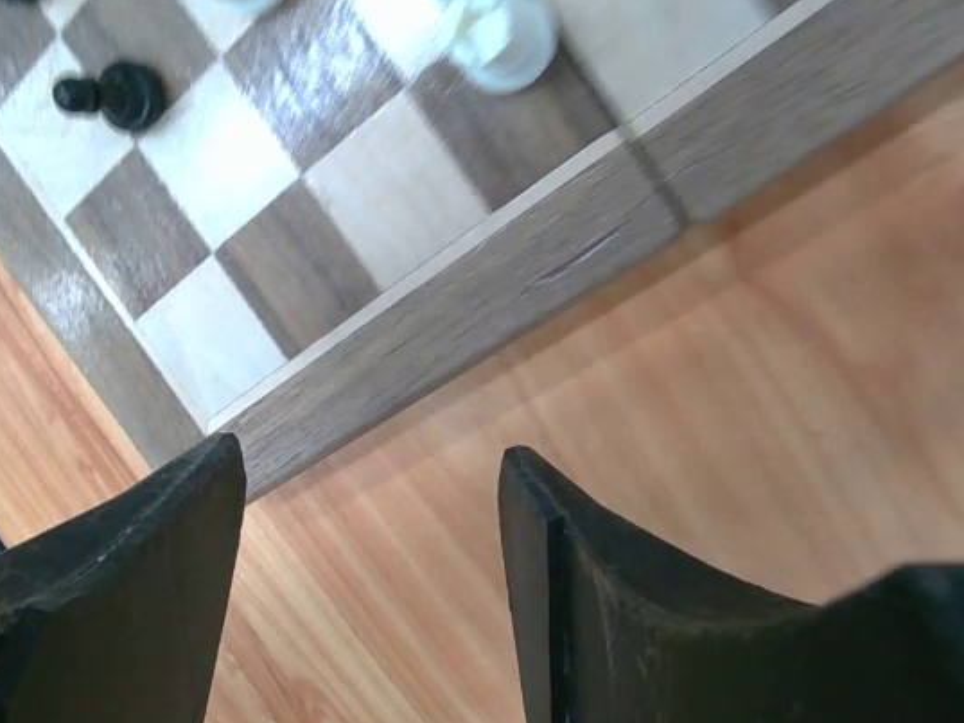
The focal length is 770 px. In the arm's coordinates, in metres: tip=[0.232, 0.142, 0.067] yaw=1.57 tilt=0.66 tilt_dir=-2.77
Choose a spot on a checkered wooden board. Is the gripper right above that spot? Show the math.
Checkered wooden board: pixel (329, 156)
Going straight down, the gripper lands at: (406, 411)
Error right in the picture ≈ -0.015 m
Error up in the picture ≈ 0.056 m
Picture right, in the arm's axes = (cos(yaw), sin(yaw)) = (cos(1.57), sin(1.57)) = (0.001, 1.000)
Picture up, in the arm's axes = (-sin(yaw), cos(yaw)) = (-1.000, 0.001)
Move = error right × picture right + error up × picture up = -0.015 × (0.001, 1.000) + 0.056 × (-1.000, 0.001) = (-0.056, -0.015) m
Goal = tip + move = (0.232, 0.142) + (-0.056, -0.015) = (0.176, 0.127) m
Distance to move = √((-0.056)² + (-0.015)²) = 0.058 m
Lined up (within 0.02 m)? 0.058 ≥ 0.02, so no
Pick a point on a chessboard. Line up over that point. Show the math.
Chessboard: pixel (275, 259)
Going straight down, the gripper lands at: (406, 411)
Error right in the picture ≈ -0.030 m
Error up in the picture ≈ 0.033 m
Picture right, in the arm's axes = (cos(yaw), sin(yaw)) = (cos(1.57), sin(1.57)) = (0.001, 1.000)
Picture up, in the arm's axes = (-sin(yaw), cos(yaw)) = (-1.000, 0.001)
Move = error right × picture right + error up × picture up = -0.030 × (0.001, 1.000) + 0.033 × (-1.000, 0.001) = (-0.033, -0.030) m
Goal = tip + move = (0.232, 0.142) + (-0.033, -0.030) = (0.199, 0.112) m
Distance to move = √((-0.033)² + (-0.030)²) = 0.045 m
Lined up already (within 0.02 m)? 0.045 ≥ 0.02, so no
